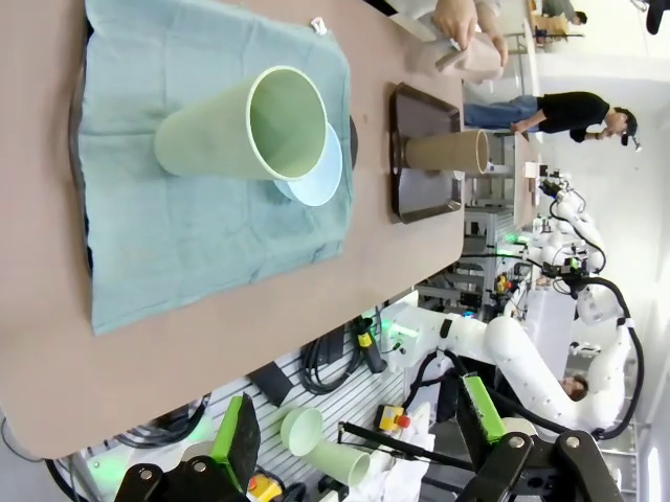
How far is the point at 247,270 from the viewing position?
0.448 metres

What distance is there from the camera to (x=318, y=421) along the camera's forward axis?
793 millimetres

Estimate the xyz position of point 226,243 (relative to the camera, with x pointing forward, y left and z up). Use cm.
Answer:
(41.6, 12.1, 1.5)

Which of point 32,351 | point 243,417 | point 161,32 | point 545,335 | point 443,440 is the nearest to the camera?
point 243,417

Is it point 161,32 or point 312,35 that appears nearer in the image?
point 161,32

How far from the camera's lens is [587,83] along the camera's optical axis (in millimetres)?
3375

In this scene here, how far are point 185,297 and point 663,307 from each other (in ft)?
16.023

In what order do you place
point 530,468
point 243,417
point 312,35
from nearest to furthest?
point 530,468, point 243,417, point 312,35

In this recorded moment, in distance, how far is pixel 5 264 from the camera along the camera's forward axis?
234mm

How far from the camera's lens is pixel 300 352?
796 millimetres

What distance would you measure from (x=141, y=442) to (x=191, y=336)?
0.709 feet

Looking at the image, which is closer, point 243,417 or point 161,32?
point 243,417

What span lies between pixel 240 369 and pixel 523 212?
223.5 cm

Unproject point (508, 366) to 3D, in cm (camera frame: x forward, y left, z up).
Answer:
(88.7, -44.7, -28.3)

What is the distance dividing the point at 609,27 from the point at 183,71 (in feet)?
16.078

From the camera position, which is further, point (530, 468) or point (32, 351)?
point (32, 351)

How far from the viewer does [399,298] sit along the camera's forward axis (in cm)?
112.9

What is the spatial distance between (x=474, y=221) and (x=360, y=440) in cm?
189.7

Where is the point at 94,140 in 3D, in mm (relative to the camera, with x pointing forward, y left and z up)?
(282, 215, 104)

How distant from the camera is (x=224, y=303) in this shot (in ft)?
1.456

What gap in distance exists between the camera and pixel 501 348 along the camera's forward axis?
2.890 feet

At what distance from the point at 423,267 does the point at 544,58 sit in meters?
4.091

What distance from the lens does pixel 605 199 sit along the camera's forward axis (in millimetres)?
3601
